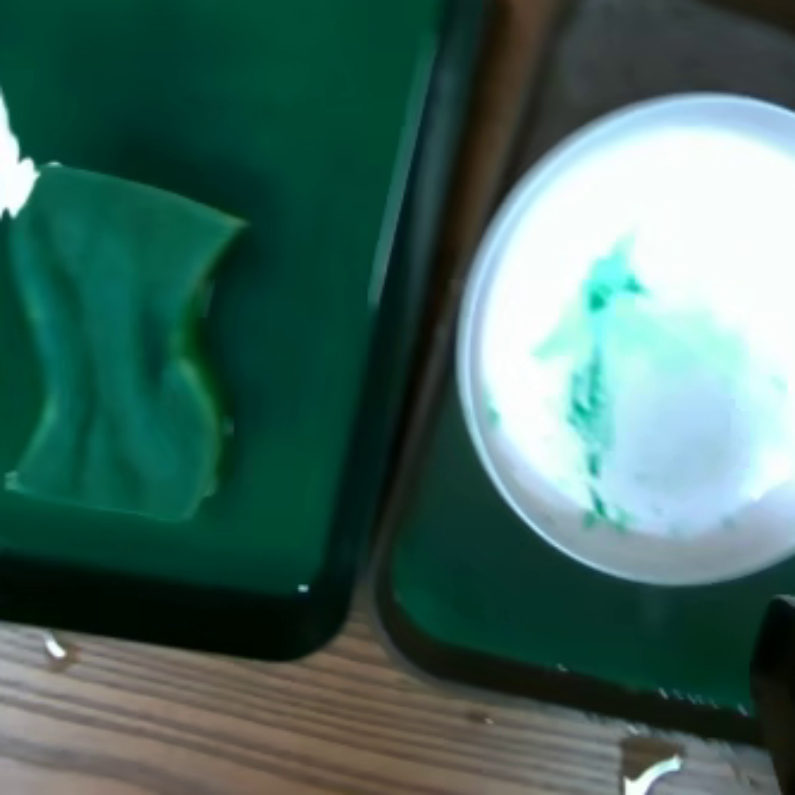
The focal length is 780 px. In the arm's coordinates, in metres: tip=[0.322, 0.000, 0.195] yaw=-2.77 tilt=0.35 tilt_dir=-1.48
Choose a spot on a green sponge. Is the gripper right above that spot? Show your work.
Green sponge: at (120, 244)
Where the gripper would land: (315, 390)
Gap right in the image ~ -0.064 m
Gap up in the image ~ 0.053 m
Image right, in the arm's axes = (cos(yaw), sin(yaw)) = (cos(-2.77), sin(-2.77)) = (-0.932, -0.363)
Image up, in the arm's axes = (-sin(yaw), cos(yaw)) = (0.363, -0.932)
Move = gap right * image right + gap up * image up = -0.064 * (-0.932, -0.363) + 0.053 * (0.363, -0.932) = (0.079, -0.026) m
Goal = tip + move = (0.322, 0.000) + (0.079, -0.026) = (0.401, -0.026) m
Distance to move = sqrt(0.079**2 + (-0.026)**2) = 0.083 m
Lined up (within 0.02 m)? 0.083 >= 0.02, so no
